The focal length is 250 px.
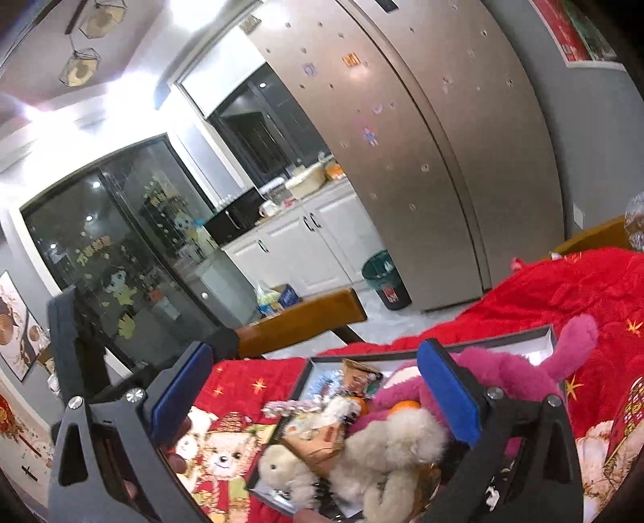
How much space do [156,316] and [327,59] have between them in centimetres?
184.3

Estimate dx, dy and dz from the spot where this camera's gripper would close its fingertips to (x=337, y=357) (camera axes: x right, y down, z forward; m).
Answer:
(0.028, 0.080, 0.182)

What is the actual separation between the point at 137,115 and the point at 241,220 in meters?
1.572

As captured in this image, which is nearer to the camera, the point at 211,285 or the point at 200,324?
the point at 200,324

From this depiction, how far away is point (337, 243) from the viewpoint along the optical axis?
1.641 meters

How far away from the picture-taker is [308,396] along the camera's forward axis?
30.2cm

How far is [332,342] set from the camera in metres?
1.521

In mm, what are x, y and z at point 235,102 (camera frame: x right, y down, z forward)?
(-675, -1407, 1669)

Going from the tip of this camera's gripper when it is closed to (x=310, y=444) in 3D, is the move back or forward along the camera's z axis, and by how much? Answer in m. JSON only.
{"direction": "forward", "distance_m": 0.028}

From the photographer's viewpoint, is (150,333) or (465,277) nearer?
(465,277)

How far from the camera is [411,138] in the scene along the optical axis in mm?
767

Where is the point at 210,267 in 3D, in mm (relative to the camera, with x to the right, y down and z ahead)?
(-942, -17, 2081)

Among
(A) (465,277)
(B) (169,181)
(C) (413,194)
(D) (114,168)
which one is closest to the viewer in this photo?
(C) (413,194)

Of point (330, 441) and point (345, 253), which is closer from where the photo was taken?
point (330, 441)

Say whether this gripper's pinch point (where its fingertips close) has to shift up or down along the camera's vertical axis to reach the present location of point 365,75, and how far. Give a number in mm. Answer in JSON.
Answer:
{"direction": "up", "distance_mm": 725}

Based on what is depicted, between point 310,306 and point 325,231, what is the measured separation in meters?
1.125

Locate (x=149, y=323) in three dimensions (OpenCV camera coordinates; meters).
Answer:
(-1.187, 0.385, 1.447)

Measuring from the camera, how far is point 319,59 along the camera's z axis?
2.183 ft

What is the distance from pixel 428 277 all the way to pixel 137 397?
121.4cm

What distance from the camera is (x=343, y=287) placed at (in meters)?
1.877

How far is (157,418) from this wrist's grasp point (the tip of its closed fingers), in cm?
8.9

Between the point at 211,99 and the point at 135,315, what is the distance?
5.976ft

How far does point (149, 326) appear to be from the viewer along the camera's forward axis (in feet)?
4.732

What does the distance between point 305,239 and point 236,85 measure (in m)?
1.391

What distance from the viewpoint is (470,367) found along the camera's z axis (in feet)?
0.375

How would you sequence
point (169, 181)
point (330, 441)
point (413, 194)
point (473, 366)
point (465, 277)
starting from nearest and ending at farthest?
1. point (473, 366)
2. point (330, 441)
3. point (413, 194)
4. point (465, 277)
5. point (169, 181)

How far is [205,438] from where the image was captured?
34.0 centimetres
